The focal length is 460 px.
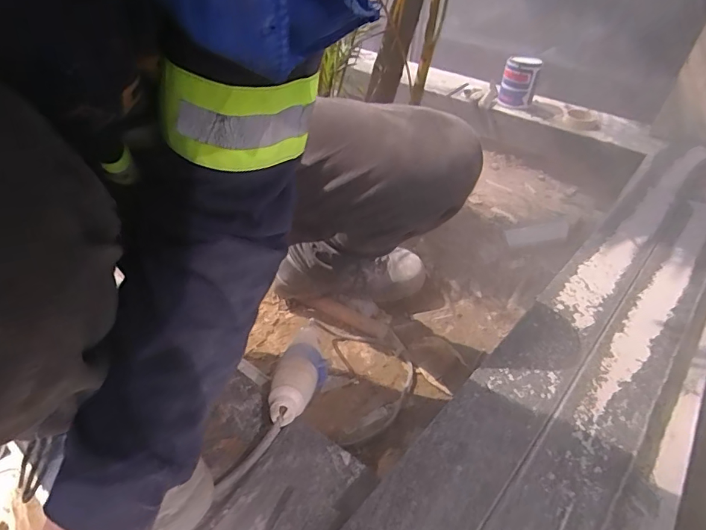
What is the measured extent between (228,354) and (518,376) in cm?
36.8

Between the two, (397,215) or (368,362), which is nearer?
(397,215)

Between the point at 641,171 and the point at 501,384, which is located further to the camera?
the point at 641,171

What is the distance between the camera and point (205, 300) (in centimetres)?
28.5

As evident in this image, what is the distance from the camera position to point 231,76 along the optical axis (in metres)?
0.235

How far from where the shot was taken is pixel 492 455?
1.486 ft

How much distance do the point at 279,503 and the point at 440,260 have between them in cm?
66.3

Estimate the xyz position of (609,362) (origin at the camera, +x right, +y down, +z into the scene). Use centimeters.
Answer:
(31.4, 12.0, 56.2)

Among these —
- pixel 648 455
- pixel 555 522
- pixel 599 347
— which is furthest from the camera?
pixel 599 347

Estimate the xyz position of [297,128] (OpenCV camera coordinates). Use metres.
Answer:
(-0.034, -0.083, 0.281)

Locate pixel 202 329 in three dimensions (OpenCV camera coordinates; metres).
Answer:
(-0.092, 0.040, 0.282)

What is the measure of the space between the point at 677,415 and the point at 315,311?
0.572 m

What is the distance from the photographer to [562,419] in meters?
0.494

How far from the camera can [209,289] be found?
28.6 centimetres

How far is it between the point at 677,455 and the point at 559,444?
0.154m

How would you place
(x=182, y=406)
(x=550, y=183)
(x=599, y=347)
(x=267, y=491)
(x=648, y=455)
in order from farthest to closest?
(x=550, y=183) > (x=599, y=347) > (x=648, y=455) > (x=267, y=491) > (x=182, y=406)

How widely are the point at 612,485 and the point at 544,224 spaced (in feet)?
2.621

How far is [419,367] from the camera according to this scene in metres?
0.786

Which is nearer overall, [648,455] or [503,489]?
[503,489]

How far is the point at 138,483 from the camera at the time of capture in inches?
10.21

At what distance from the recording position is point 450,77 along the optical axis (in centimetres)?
156.0

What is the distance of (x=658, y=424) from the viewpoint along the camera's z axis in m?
0.542

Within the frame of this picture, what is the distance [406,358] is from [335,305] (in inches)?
6.77
